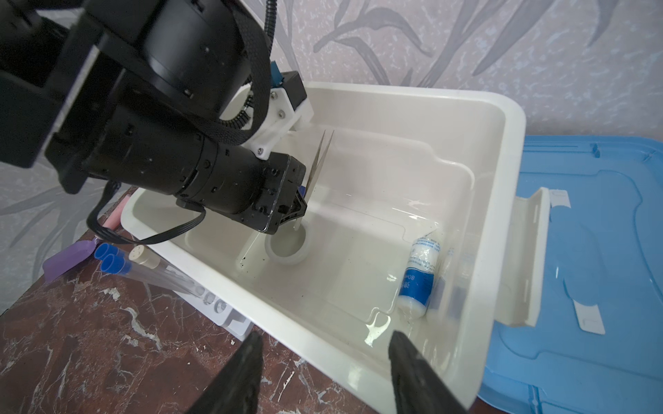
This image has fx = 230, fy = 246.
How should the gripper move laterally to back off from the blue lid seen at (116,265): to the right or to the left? right
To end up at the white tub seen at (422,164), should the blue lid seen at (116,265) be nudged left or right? right
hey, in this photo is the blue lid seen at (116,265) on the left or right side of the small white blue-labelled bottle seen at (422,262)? left
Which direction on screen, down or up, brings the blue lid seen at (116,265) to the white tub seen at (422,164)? up
